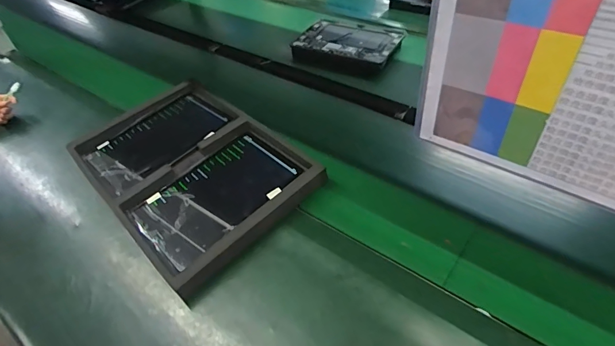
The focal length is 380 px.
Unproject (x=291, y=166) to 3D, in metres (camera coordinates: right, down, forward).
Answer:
(-0.028, -0.011, 0.662)

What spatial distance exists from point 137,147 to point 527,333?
702 mm

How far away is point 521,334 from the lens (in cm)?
47.4

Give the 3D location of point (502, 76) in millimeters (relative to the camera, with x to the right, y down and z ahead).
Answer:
(149, -74, 293)

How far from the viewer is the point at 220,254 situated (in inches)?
21.72

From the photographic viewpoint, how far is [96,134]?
2.509ft

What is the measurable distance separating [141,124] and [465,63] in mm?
680

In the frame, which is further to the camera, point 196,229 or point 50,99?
point 50,99

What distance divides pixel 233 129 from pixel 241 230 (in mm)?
235

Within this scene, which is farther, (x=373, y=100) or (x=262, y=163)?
(x=373, y=100)

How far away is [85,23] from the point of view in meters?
1.305

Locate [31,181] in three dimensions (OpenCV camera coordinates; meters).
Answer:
(-0.531, 0.017, 0.737)

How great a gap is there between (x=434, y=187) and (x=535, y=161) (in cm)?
35.4

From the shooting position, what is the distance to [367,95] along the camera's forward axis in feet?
2.749

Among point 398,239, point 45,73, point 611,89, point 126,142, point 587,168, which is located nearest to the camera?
point 611,89

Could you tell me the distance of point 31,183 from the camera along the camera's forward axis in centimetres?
73.4

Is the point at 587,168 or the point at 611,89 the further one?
the point at 587,168

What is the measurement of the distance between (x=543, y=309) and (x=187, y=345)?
0.470m

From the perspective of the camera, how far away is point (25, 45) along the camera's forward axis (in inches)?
46.81

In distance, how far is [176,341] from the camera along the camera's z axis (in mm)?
513

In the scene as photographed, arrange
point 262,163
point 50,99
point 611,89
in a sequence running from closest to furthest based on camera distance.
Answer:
1. point 611,89
2. point 262,163
3. point 50,99

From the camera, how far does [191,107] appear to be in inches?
32.62

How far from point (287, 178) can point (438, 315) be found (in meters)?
0.305
